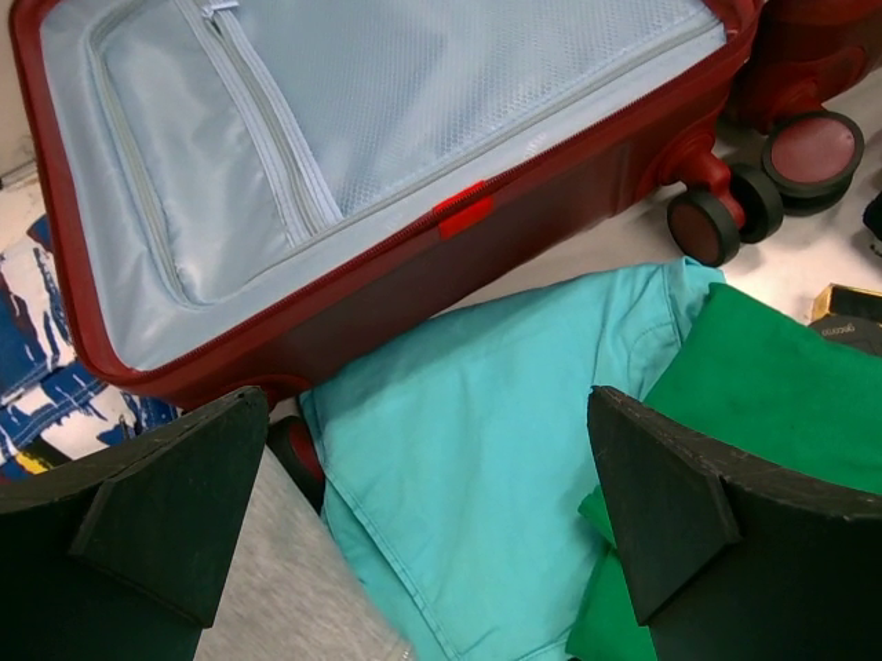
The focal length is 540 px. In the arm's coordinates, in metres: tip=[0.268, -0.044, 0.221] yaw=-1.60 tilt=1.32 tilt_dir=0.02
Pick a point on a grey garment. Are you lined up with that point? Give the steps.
Grey garment: at (292, 605)
Where the gripper would land if it went straight down: (490, 491)
Offset right in the image ≈ -0.093 m
Offset up in the image ≈ -0.058 m
Image right, in the arm's axes = (cos(yaw), sin(yaw)) = (cos(-1.60), sin(-1.60)) = (-0.029, -1.000)
Image up, in the arm's axes = (-sin(yaw), cos(yaw)) = (1.000, -0.029)
Move = offset right · image right + offset up · image up = -0.093 · (-0.029, -1.000) + (-0.058) · (1.000, -0.029) = (-0.055, 0.095) m
Target = tip + move = (0.268, -0.044) + (-0.055, 0.095) = (0.213, 0.051) m
Distance to move = √((-0.055)² + 0.095²) = 0.110 m
Lined up (within 0.02 m)? 0.110 ≥ 0.02, so no
